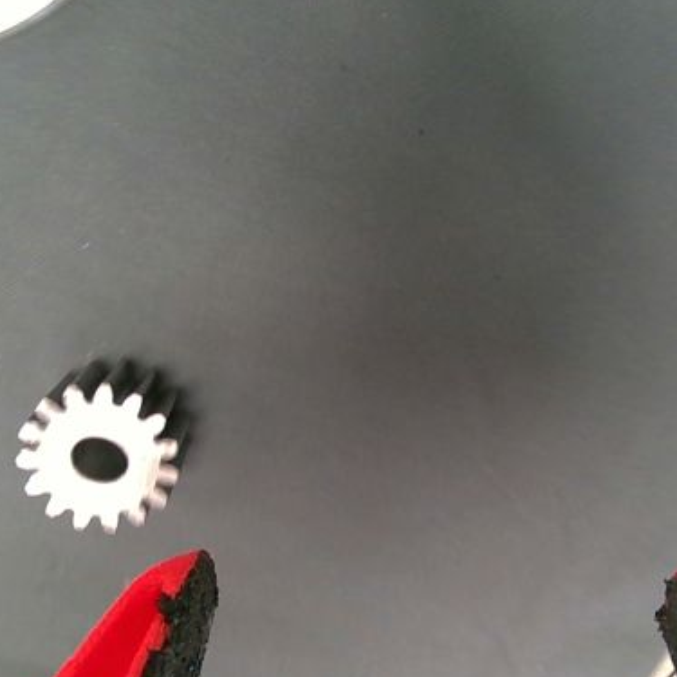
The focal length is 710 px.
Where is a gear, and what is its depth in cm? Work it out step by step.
Location: (103, 437)
Edges: (94, 516), (105, 363)
Apparent size = sqrt((105 - 94)**2 + (516 - 363)**2) = 153 px
True size ~ 4.3 cm
Depth = focal length * true size / apparent size = 710 * 4.3 / 153 = 20.0 cm
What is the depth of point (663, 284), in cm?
20.8
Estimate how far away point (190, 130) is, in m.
0.178
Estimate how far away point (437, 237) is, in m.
0.196
